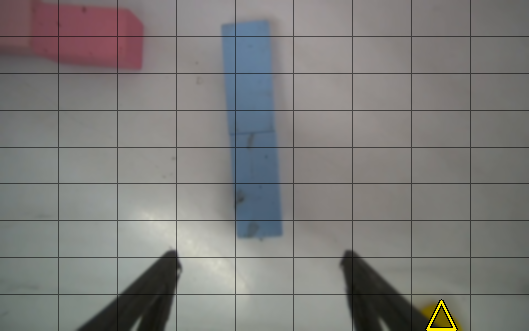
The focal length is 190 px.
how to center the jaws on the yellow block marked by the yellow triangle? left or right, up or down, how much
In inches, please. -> 4.8 inches to the right; 2.1 inches down.
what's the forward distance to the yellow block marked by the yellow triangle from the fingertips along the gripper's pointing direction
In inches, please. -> 0.2 inches.
